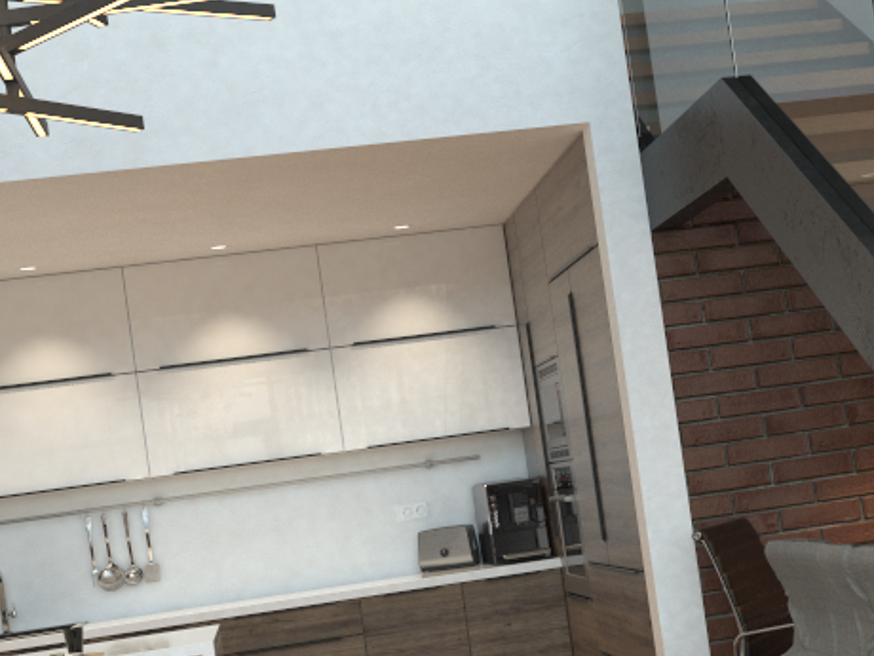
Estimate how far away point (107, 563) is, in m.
7.649
